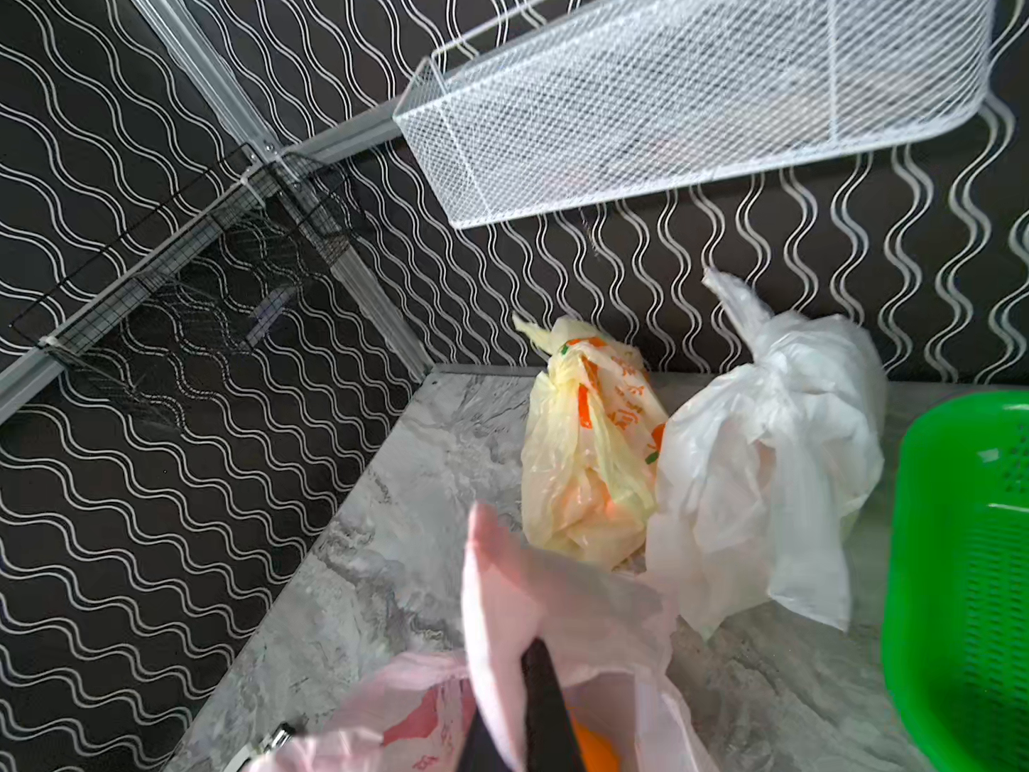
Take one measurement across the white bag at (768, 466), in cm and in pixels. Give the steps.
Physical size ≈ 15.8 cm
Opposite edges: (663, 443), (872, 489)
Apparent size = √((872 - 663)² + (489 - 443)²) = 214 px
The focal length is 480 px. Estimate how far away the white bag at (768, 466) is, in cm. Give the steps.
Depth = focal length × physical size / apparent size = 480 × 15.8 / 214 = 35.4 cm
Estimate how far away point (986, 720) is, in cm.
32.1
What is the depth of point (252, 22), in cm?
57.9
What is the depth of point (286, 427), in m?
0.761
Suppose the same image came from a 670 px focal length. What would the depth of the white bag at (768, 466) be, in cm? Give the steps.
Depth = focal length × physical size / apparent size = 670 × 15.8 / 214 = 49.5 cm
